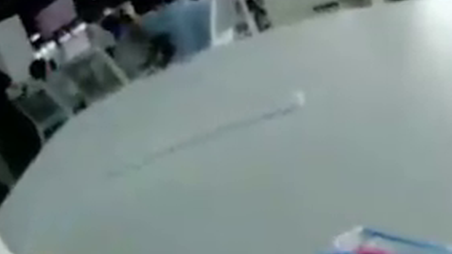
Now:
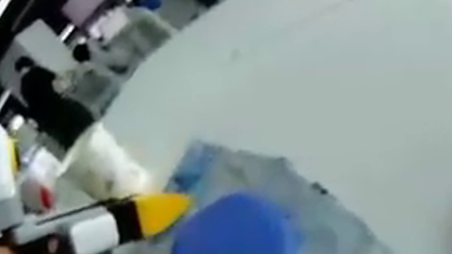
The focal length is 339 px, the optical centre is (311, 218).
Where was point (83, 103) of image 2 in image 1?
[32, 120]
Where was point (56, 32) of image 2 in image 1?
[28, 33]
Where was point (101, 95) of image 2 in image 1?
[48, 118]
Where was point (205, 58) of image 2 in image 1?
[100, 157]
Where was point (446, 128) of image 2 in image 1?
out of view
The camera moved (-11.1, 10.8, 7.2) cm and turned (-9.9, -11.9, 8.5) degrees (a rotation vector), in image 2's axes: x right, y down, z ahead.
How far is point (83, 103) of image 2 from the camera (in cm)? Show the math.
In image 1: (32, 120)
Lens distortion: too large to triangulate
Depth by eye ~ 233.8 cm
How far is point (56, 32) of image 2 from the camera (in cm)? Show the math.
In image 1: (28, 33)
Lens distortion: too large to triangulate
Depth by eye ~ 356.0 cm
